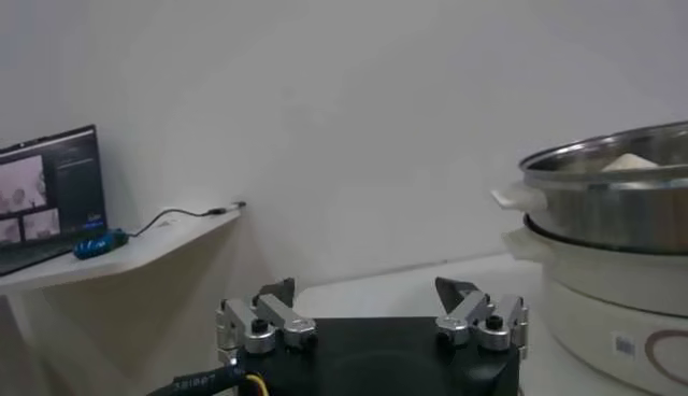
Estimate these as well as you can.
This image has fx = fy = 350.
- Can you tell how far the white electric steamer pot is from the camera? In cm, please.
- I'd estimate 30.6 cm.
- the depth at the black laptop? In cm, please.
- The black laptop sits about 80.2 cm away.
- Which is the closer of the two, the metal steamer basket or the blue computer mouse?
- Should be the metal steamer basket.
